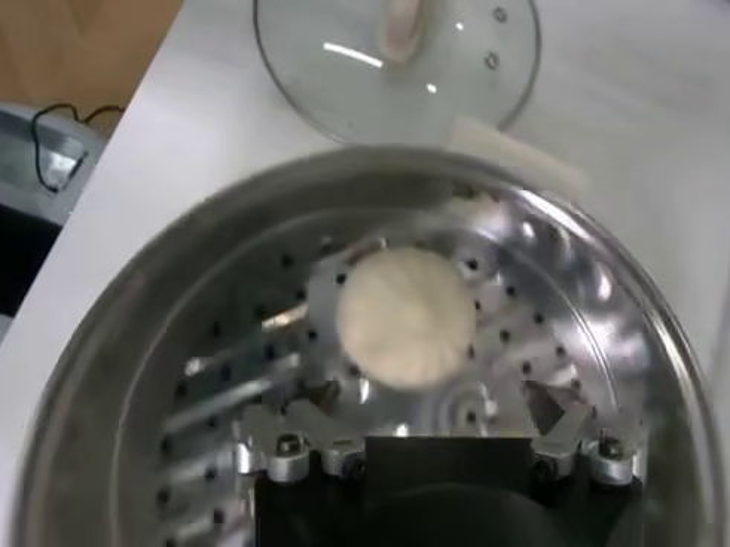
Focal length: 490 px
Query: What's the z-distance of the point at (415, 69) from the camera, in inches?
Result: It's 18.7 inches away.
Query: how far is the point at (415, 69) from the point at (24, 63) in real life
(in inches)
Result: They're about 42.1 inches apart.
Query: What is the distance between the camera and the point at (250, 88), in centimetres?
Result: Depth: 46.4 centimetres.
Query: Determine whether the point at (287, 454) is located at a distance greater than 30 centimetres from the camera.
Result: no
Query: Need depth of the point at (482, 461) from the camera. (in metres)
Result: The depth is 0.150 metres.
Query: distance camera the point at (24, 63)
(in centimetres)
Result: I'd estimate 114.0 centimetres.
